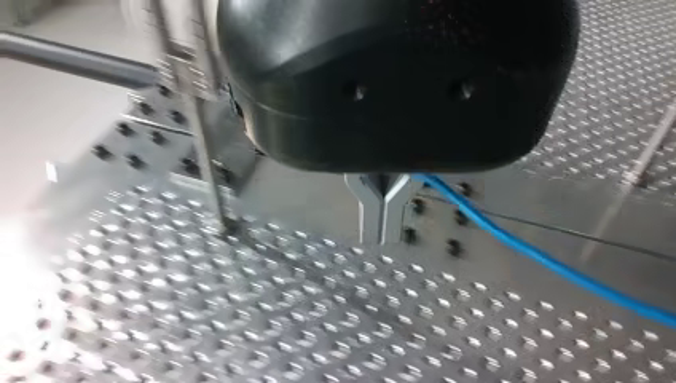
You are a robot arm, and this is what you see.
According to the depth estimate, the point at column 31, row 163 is 142.0 cm from the camera.
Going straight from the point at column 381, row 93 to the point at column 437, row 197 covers 28.8 cm.
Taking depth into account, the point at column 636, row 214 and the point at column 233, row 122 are 31.9 cm apart.
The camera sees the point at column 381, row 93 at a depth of 7.9 cm.
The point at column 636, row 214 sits 35.7 cm from the camera.
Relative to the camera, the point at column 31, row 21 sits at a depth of 194.1 cm.
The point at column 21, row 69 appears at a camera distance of 172.5 cm.
